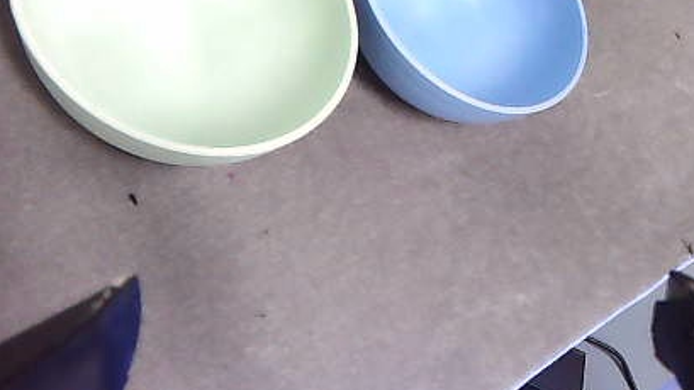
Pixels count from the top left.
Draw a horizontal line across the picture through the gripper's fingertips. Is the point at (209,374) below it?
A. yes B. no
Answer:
A.
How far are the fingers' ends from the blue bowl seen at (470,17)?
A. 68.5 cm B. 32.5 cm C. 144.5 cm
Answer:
B.
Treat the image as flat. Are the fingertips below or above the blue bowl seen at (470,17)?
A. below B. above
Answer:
A.
